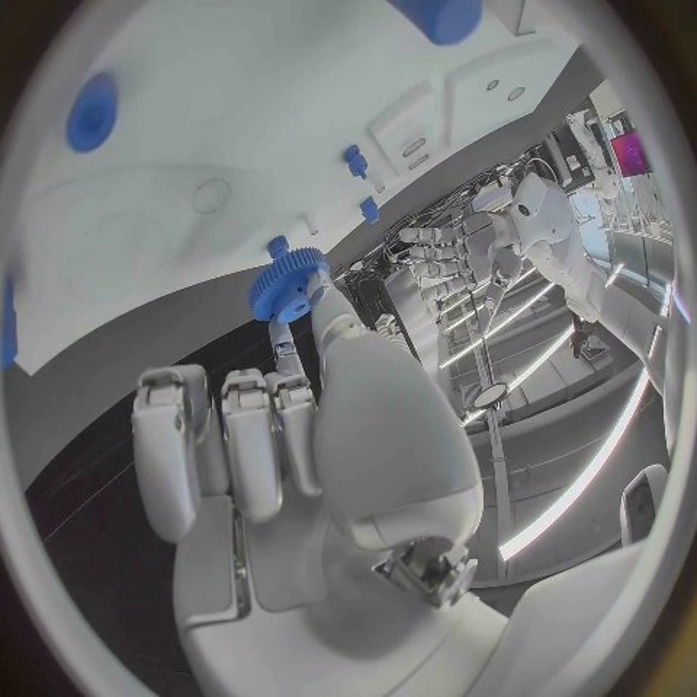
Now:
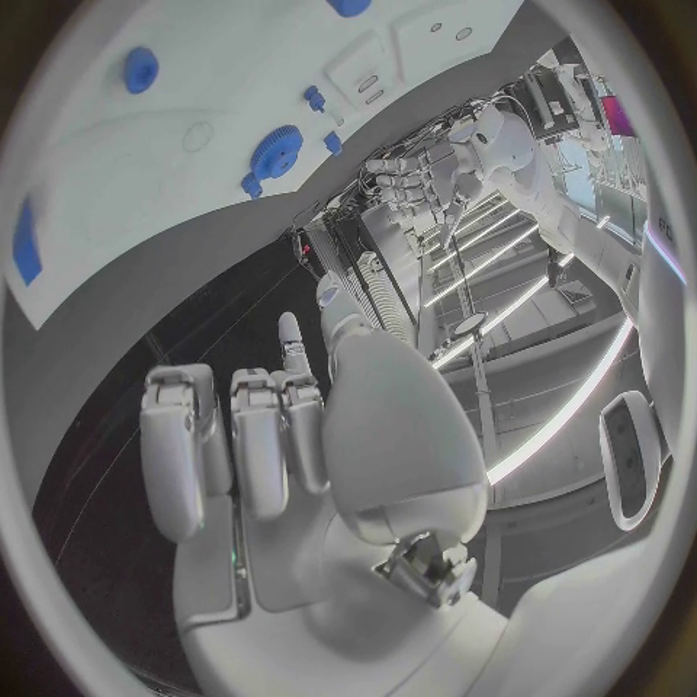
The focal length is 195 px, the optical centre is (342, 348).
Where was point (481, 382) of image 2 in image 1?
[497, 448]
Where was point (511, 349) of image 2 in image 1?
[529, 412]
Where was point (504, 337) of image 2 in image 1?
[521, 401]
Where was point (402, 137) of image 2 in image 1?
[430, 203]
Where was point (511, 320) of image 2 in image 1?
[529, 382]
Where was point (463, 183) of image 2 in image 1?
[504, 261]
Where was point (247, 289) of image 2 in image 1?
[265, 341]
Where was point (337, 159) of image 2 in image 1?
[371, 226]
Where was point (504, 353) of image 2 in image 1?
[521, 417]
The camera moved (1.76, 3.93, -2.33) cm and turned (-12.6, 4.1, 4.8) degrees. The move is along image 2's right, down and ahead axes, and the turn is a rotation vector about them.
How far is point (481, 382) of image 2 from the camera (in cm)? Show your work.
Match in image 1: (497, 448)
Lens distortion: too large to triangulate
Depth by eye ≈ 234.9 cm
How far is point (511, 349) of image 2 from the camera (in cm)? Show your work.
Match in image 1: (529, 412)
Lens distortion: too large to triangulate
Depth by eye ≈ 263.7 cm
